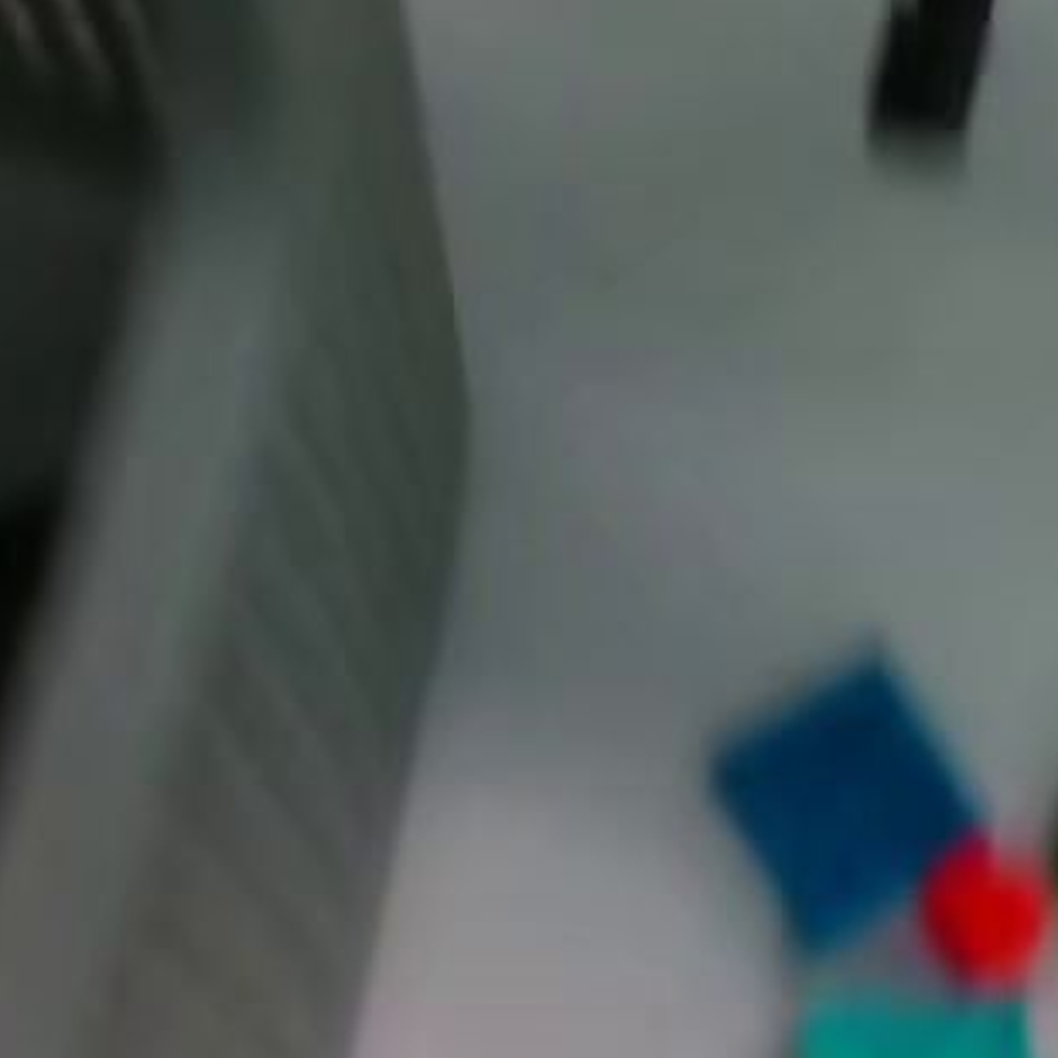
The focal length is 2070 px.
**Determine the physical width of the blue block. (in m) Format: JSON**
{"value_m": 0.032}

